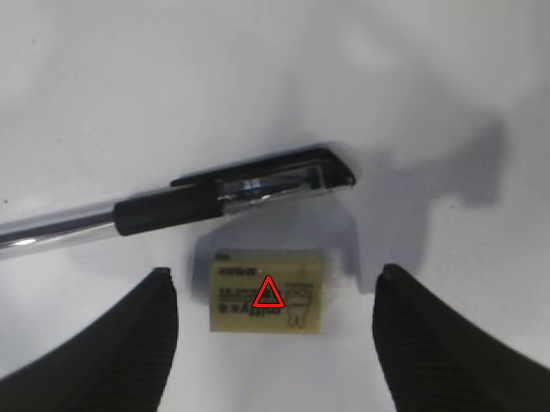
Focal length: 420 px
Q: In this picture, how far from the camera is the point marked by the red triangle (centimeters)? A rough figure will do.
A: Roughly 12 cm
